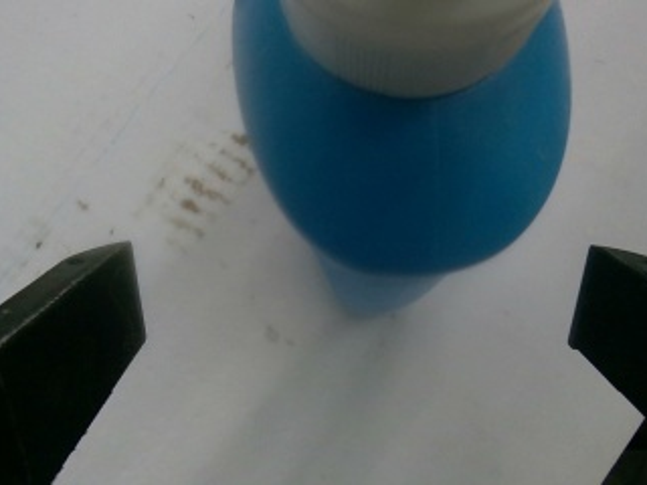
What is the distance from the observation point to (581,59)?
0.236 m

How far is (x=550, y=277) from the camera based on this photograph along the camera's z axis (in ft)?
0.716

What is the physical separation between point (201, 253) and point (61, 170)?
0.094 metres

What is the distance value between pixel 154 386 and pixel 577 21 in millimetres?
295

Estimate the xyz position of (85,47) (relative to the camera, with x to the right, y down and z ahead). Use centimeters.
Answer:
(-13.9, -11.4, 25.0)

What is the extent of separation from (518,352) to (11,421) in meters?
0.208

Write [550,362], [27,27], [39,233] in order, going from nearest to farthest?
[550,362], [39,233], [27,27]

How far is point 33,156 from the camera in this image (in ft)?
0.791

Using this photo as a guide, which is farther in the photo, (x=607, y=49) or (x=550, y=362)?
(x=607, y=49)

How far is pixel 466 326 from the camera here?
21.6 cm

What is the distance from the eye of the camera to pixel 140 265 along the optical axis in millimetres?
228

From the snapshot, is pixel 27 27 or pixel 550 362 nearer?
pixel 550 362

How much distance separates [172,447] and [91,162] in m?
0.157

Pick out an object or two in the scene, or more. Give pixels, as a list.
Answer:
- bottle (399,152)

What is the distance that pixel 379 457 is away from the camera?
20.8 centimetres

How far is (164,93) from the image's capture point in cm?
24.3

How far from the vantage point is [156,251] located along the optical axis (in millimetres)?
229

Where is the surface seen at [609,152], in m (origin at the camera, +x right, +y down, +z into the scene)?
(0.146, -0.046, 0.227)
